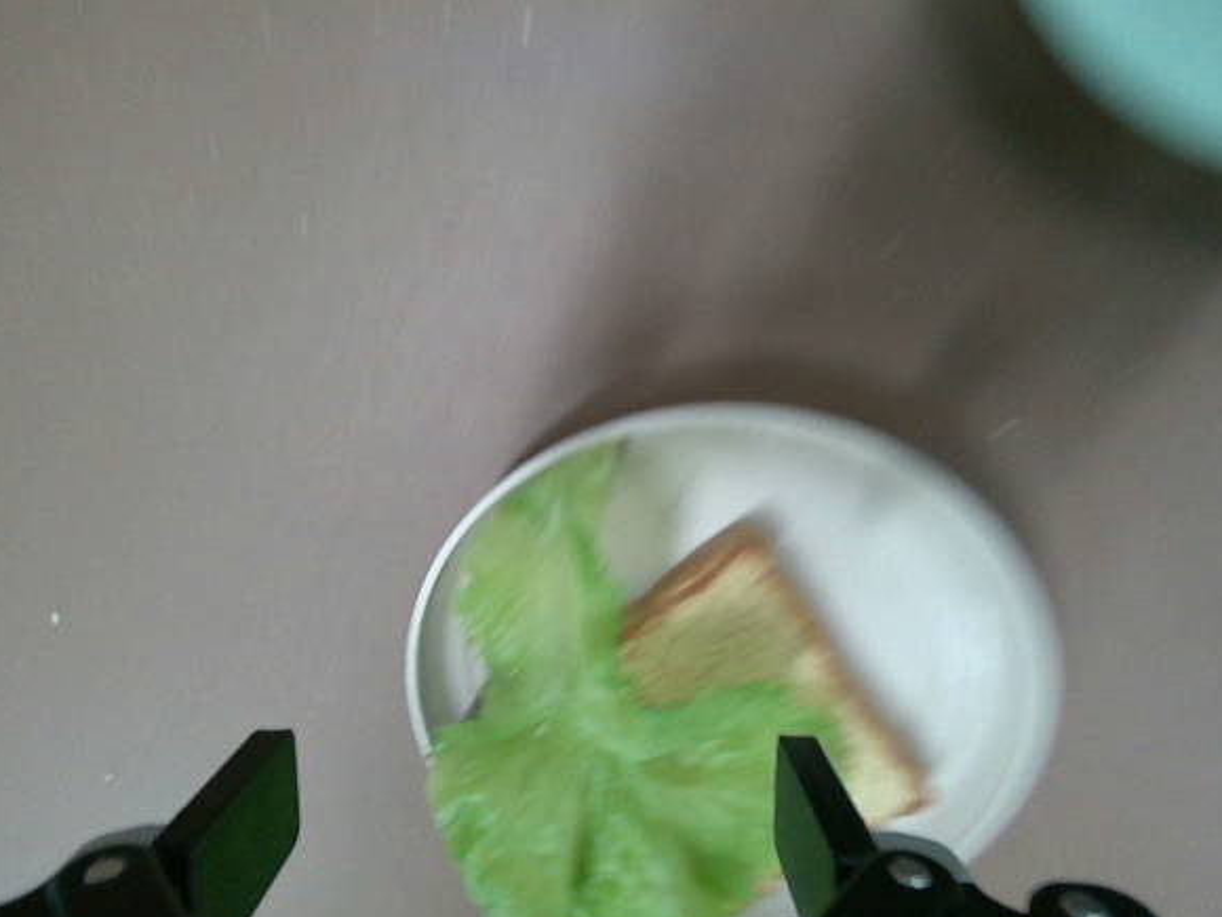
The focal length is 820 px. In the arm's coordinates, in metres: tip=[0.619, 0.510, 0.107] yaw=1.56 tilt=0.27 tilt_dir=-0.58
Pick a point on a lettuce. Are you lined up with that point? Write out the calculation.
Lettuce: at (605, 821)
Where the gripper would land: (599, 568)
Offset right in the picture: about 0.007 m
Offset up in the picture: about -0.056 m
Picture right, in the arm's axes = (cos(yaw), sin(yaw)) = (cos(1.56), sin(1.56)) = (0.011, 1.000)
Picture up, in the arm's axes = (-sin(yaw), cos(yaw)) = (-1.000, 0.011)
Move = offset right * picture right + offset up * picture up = 0.007 * (0.011, 1.000) + (-0.056) * (-1.000, 0.011) = (0.056, 0.006) m
Goal = tip + move = (0.619, 0.510) + (0.056, 0.006) = (0.675, 0.516) m
Length of the move = sqrt(0.056^2 + 0.006^2) = 0.056 m
Lined up (within 0.02 m)? 0.056 >= 0.02, so no
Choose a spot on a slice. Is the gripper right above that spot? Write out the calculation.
Slice: at (727, 620)
Where the gripper would land: (599, 568)
Offset right in the picture: about 0.038 m
Offset up in the picture: about -0.019 m
Picture right, in the arm's axes = (cos(yaw), sin(yaw)) = (cos(1.56), sin(1.56)) = (0.011, 1.000)
Picture up, in the arm's axes = (-sin(yaw), cos(yaw)) = (-1.000, 0.011)
Move = offset right * picture right + offset up * picture up = 0.038 * (0.011, 1.000) + (-0.019) * (-1.000, 0.011) = (0.019, 0.038) m
Goal = tip + move = (0.619, 0.510) + (0.019, 0.038) = (0.638, 0.548) m
Length of the move = sqrt(0.019^2 + 0.038^2) = 0.042 m
Lined up (within 0.02 m)? 0.042 >= 0.02, so no
